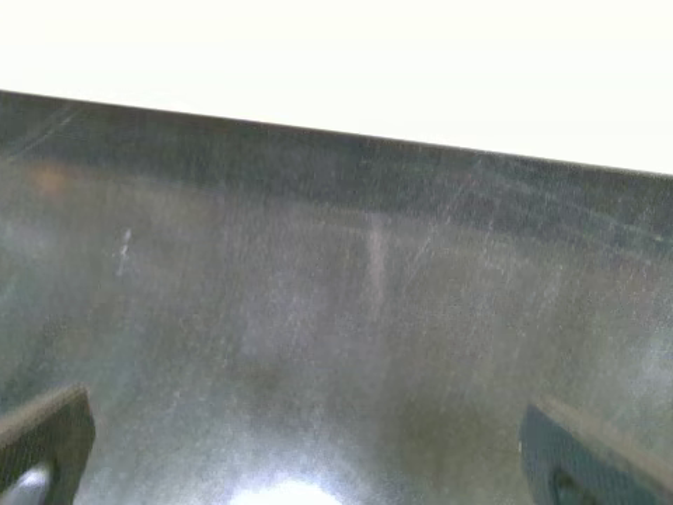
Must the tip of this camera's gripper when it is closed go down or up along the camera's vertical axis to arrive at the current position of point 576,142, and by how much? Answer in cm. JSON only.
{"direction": "up", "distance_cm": 10.8}

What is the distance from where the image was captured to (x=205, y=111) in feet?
1.25

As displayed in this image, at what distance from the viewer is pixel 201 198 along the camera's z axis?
450 mm

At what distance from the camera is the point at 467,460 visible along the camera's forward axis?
1.069ft

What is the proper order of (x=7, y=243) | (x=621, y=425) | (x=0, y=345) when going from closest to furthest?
(x=621, y=425)
(x=0, y=345)
(x=7, y=243)

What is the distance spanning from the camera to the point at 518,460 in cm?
32.3

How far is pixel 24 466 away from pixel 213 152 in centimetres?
43.1

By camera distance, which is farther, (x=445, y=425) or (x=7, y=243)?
(x=7, y=243)

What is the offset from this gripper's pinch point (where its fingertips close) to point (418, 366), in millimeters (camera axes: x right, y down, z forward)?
(68, 57, 258)

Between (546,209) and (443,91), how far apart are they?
0.14 m

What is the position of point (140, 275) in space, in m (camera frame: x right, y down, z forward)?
(-0.182, 0.022, 0.417)

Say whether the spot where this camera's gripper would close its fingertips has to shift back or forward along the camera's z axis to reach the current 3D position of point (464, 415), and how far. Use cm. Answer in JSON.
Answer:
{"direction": "forward", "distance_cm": 24.0}

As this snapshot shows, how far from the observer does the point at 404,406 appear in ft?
1.13

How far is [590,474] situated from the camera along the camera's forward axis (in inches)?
3.14

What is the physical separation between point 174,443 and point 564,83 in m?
0.41

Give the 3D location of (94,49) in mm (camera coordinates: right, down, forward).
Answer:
(-233, -195, 429)

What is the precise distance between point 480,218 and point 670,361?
0.17 metres

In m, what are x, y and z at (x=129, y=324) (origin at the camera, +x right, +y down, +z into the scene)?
(-0.183, 0.064, 0.396)

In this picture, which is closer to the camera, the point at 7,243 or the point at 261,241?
the point at 261,241

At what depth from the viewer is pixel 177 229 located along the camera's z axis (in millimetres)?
437

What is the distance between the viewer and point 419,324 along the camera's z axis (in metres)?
0.37

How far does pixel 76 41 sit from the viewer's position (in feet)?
1.43

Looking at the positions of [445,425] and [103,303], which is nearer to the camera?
[445,425]

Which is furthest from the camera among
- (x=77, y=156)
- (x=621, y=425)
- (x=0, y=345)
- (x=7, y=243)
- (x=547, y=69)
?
(x=77, y=156)

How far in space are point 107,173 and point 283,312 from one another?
25.8 centimetres

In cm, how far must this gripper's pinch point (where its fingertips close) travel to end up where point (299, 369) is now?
27.3

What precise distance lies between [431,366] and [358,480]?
0.10 meters
